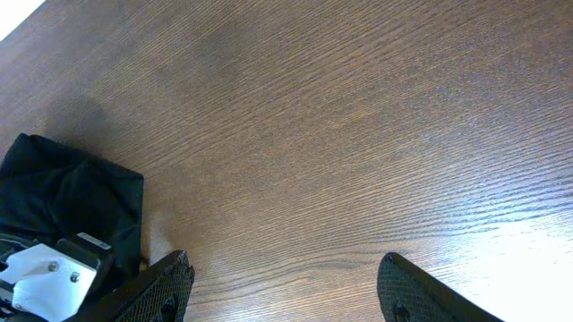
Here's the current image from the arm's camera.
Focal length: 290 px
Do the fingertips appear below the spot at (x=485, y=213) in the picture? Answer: Yes.
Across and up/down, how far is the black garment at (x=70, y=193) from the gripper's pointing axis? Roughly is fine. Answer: Left by 25 cm; down by 10 cm.
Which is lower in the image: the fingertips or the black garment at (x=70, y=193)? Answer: The fingertips.
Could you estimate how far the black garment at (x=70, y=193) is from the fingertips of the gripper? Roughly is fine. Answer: 34 cm.
